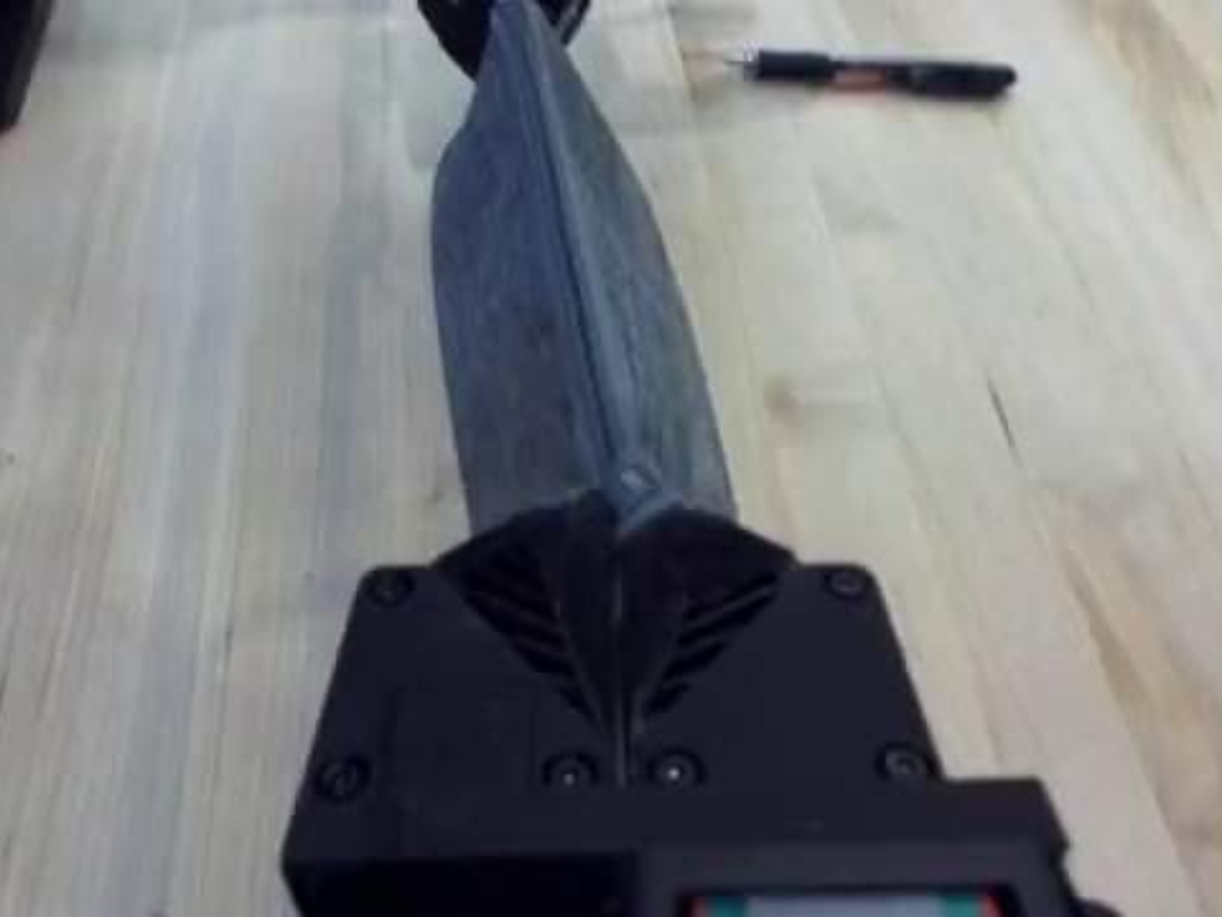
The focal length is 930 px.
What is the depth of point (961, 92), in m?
0.450
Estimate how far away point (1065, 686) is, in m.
0.297
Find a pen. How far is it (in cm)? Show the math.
Pixel: (925, 77)
Edges: (739, 67), (1013, 83)
Span in the image = √((1013 − 739)² + (83 − 67)²) = 274 px
Real span ≈ 13.3 cm
Distance = focal length × real span / span in the image = 930 × 13.3 / 274 = 45.1 cm
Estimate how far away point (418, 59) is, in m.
0.428
